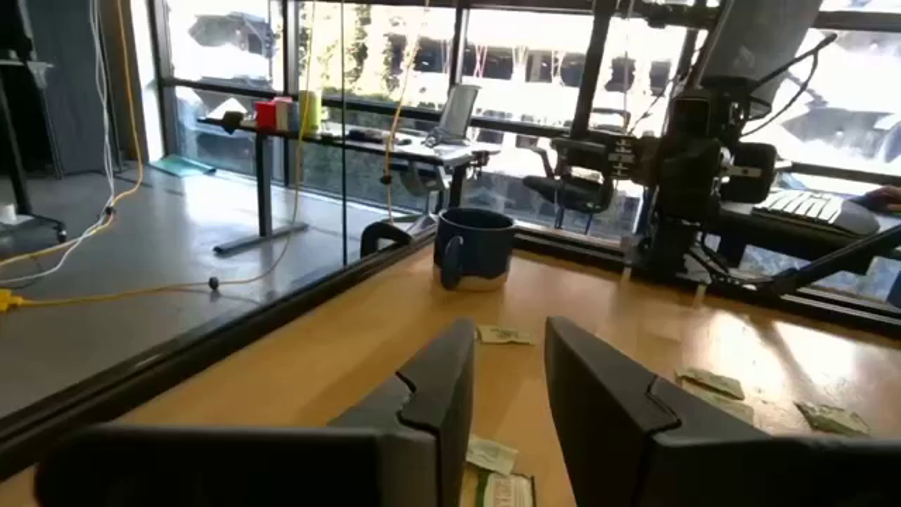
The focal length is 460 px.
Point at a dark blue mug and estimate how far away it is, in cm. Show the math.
Pixel: (473, 241)
Endpoints: (435, 249), (511, 249)
Span in the image = 511 − 435 = 76 px
Physical span ≈ 9.9 cm
Distance = focal length × physical span / span in the image = 460 × 9.9 / 76 = 59.9 cm
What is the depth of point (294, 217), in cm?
352.0
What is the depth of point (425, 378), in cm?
7.2
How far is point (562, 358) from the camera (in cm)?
8.8
